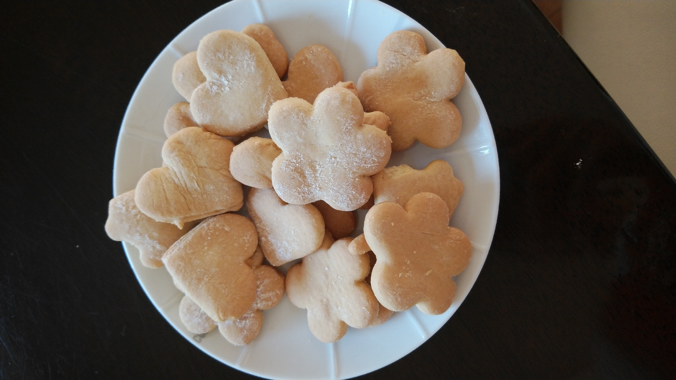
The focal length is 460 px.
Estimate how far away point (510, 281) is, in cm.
27.4
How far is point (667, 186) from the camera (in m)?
0.250
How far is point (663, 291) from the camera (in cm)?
26.2
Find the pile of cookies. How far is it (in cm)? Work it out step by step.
Position in the image: (300, 186)
Endpoints: (105, 227), (457, 138)
Span in pixels = √((457 − 105)² + (227 − 138)²) = 363 px
Physical span ≈ 19.4 cm
Distance = focal length × physical span ÷ span in pixels = 460 × 19.4 ÷ 363 = 24.6 cm
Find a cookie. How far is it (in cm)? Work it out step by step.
Position in the image: (327, 150)
Endpoints: (287, 98), (364, 202)
Span in pixels = √((364 − 287)² + (202 − 98)²) = 129 px
Physical span ≈ 6.4 cm
Distance = focal length × physical span ÷ span in pixels = 460 × 6.4 ÷ 129 = 22.8 cm
